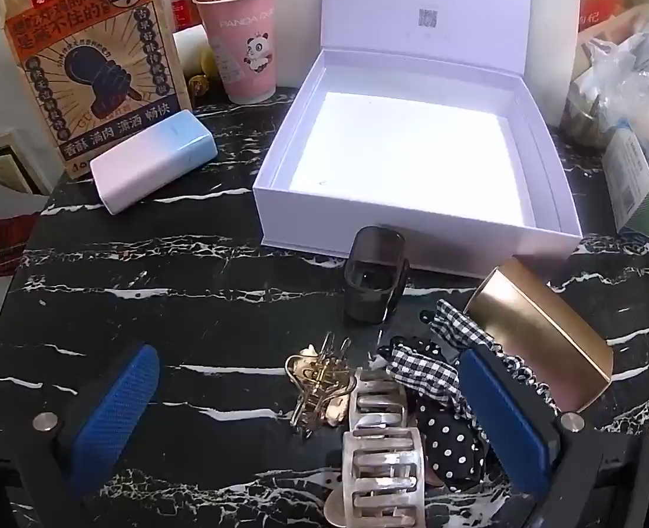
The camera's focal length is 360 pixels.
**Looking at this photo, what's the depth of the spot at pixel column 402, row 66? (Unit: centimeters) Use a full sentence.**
From the viewpoint of this photo, the spot at pixel column 402, row 66 is 34.0 centimeters away.

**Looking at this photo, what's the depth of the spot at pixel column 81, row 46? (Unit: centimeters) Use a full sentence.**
From the viewpoint of this photo, the spot at pixel column 81, row 46 is 23.0 centimeters away.

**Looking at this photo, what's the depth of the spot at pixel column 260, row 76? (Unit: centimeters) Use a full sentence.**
From the viewpoint of this photo, the spot at pixel column 260, row 76 is 35.7 centimeters away.

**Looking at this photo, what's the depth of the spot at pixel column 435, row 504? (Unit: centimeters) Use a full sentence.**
From the viewpoint of this photo, the spot at pixel column 435, row 504 is 16.9 centimeters away.

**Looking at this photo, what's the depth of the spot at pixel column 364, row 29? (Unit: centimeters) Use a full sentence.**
From the viewpoint of this photo, the spot at pixel column 364, row 29 is 32.1 centimeters away.

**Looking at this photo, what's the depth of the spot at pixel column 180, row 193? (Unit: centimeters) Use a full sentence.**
From the viewpoint of this photo, the spot at pixel column 180, row 193 is 30.7 centimeters away.

